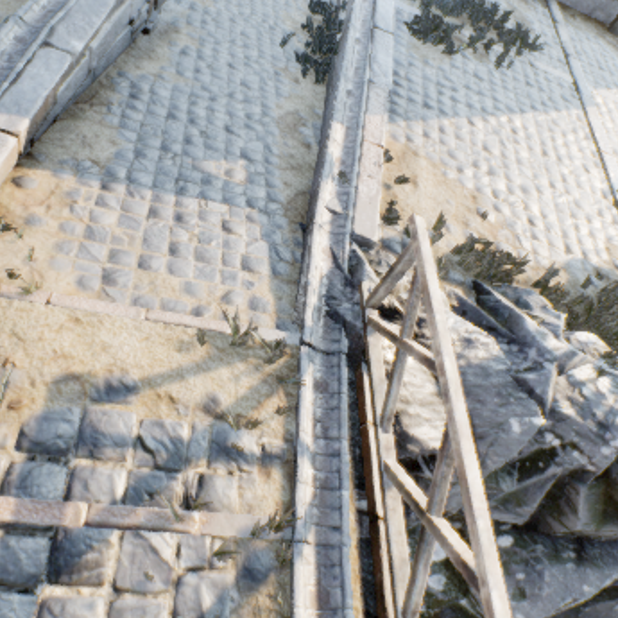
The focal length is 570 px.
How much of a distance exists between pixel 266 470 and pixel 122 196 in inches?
119

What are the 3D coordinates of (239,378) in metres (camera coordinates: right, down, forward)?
(-0.56, 0.52, 4.61)

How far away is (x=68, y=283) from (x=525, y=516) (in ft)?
17.5

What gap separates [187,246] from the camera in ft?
17.7

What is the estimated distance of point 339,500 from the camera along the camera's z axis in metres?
4.31

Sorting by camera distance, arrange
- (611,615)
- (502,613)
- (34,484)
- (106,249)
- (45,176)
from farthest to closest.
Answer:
(611,615)
(45,176)
(106,249)
(34,484)
(502,613)

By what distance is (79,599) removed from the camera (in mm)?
3515

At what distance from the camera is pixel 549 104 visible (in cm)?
952

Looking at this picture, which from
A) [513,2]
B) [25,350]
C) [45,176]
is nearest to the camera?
[25,350]

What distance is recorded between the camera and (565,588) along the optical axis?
277 inches

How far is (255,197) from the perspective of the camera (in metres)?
6.32

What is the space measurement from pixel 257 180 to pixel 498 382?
341 centimetres

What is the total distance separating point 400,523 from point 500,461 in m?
1.62

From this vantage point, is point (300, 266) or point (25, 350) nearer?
point (25, 350)

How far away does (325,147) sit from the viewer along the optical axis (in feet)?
22.2

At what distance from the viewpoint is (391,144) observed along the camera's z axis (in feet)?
23.8

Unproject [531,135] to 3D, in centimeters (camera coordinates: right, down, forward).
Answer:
(344, -273, 869)

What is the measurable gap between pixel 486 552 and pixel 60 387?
2.90 metres

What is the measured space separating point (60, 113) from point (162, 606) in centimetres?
496

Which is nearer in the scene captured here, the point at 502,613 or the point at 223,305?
the point at 502,613

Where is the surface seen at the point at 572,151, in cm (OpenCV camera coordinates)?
(414, -252, 886)

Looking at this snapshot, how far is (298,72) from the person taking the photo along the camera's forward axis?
362 inches

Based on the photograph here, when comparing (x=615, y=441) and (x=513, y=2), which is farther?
(x=513, y=2)
